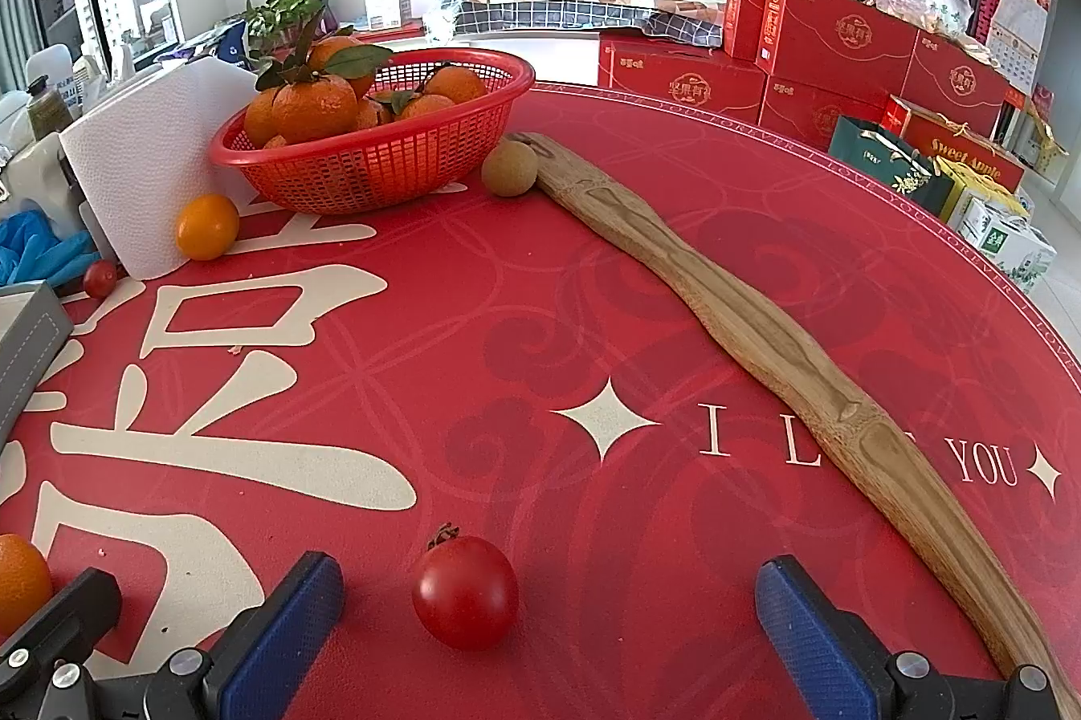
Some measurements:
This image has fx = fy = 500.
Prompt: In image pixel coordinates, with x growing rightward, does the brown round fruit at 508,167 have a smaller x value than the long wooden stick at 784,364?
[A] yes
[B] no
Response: [A]

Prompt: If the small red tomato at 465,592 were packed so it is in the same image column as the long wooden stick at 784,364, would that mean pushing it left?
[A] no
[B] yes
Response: [A]

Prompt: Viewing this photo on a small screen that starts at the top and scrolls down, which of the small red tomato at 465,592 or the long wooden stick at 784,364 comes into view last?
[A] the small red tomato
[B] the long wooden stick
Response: [A]

